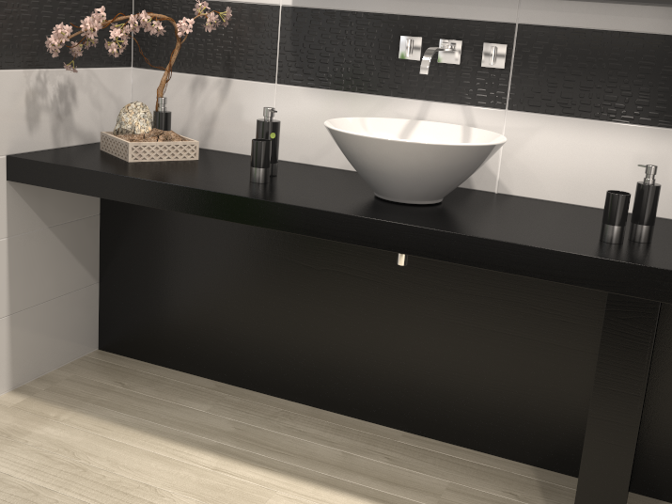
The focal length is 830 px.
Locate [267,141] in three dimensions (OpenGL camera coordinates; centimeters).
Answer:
(-21, 35, -261)

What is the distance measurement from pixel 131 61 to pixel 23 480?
5.34ft

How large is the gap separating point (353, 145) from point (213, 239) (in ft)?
2.93

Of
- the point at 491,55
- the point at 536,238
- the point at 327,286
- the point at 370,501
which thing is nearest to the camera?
the point at 536,238

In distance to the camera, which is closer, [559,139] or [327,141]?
[559,139]

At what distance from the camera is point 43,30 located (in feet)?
9.23

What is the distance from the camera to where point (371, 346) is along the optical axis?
2.90 m

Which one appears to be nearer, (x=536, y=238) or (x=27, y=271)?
(x=536, y=238)

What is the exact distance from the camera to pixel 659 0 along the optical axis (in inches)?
93.3

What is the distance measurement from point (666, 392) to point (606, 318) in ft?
1.99

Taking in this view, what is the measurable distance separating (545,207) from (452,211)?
36cm

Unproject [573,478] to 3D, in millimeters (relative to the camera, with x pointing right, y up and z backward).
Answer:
(765, -727, -2694)

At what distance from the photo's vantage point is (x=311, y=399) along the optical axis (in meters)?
3.04

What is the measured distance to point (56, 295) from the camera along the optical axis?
10.2ft

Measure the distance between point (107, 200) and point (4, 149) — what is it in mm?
541

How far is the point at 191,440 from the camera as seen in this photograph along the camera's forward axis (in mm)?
2750

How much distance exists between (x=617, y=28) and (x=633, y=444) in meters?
1.25

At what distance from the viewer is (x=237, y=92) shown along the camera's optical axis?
3111 millimetres

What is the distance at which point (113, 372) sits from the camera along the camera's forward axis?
10.5 feet

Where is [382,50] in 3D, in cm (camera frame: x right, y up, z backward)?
(16, 69, -285)

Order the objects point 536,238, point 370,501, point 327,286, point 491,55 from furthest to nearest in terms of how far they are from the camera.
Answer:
point 327,286 > point 491,55 > point 370,501 > point 536,238

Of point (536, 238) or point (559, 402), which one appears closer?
point (536, 238)

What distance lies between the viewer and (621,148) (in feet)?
8.52
